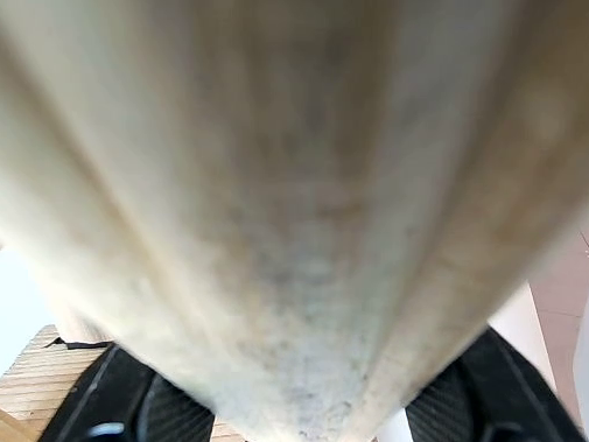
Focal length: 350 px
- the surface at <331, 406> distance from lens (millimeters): 66
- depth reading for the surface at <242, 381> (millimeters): 62
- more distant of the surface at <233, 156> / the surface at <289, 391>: surface at <289, 391>
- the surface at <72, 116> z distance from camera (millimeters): 39
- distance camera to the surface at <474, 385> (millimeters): 55
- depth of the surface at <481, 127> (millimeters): 40
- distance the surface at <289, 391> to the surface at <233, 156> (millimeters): 45
